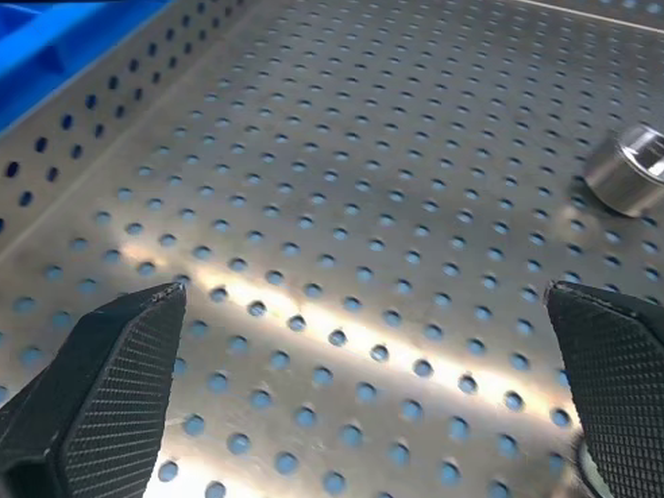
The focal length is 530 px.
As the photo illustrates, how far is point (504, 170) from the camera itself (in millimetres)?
265

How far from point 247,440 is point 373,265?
0.086m

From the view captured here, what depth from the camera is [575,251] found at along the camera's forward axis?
237mm

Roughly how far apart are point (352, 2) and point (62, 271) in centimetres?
26.5

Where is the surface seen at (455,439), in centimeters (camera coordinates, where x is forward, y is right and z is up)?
(17.7, 4.0, -6.2)

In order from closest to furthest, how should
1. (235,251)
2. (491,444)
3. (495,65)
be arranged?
(491,444), (235,251), (495,65)

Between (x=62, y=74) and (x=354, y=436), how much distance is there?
0.178 m

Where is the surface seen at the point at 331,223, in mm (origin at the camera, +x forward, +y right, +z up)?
(232, 0, 11)

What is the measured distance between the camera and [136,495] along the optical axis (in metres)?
0.077

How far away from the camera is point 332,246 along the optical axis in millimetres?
224

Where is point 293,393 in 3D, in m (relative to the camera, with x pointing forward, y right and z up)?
(0.181, -0.013, -0.049)

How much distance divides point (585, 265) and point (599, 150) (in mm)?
61

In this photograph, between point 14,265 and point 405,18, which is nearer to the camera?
point 14,265

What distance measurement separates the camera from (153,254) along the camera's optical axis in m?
0.212

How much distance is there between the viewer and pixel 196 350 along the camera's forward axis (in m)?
0.187

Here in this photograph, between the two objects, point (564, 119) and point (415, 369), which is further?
point (564, 119)

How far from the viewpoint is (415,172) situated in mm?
258

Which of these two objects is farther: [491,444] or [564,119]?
[564,119]

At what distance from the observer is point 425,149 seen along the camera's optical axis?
10.63 inches

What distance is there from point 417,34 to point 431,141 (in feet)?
0.346

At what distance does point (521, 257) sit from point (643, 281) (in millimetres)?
52

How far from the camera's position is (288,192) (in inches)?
9.60

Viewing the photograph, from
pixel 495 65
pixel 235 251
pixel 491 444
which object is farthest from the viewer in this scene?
pixel 495 65
